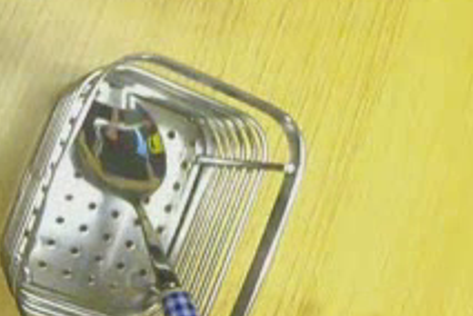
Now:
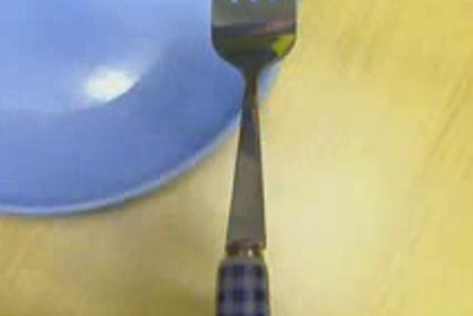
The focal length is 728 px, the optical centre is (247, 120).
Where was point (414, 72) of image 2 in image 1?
out of view
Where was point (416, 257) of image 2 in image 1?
out of view
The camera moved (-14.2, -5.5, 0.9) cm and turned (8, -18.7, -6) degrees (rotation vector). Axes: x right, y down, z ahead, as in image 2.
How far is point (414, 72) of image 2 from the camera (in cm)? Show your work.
Same point in image 1: out of view, so can't triangulate
Depth by eye ≈ 31.6 cm
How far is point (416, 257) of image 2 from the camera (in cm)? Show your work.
Same point in image 1: out of view, so can't triangulate
Depth by eye ≈ 30.2 cm
